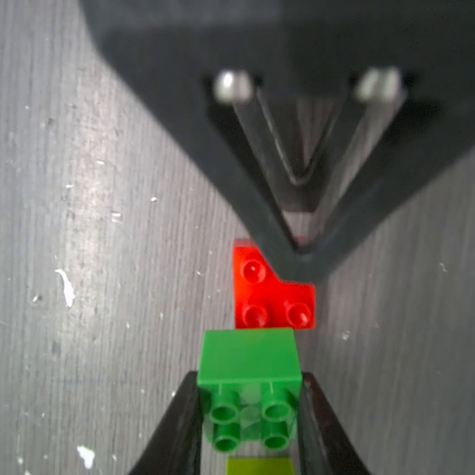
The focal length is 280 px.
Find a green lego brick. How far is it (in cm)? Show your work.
Location: (251, 377)
Opposite edges: (199, 392), (300, 388)
Size in the image = sqrt((300 - 199)^2 + (392 - 388)^2) = 101 px
Real size: about 3.0 cm
Depth = focal length * real size / size in the image = 280 * 3.0 / 101 = 8.3 cm
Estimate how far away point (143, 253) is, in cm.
12.6
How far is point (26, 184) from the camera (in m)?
0.121
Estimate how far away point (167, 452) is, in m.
0.064
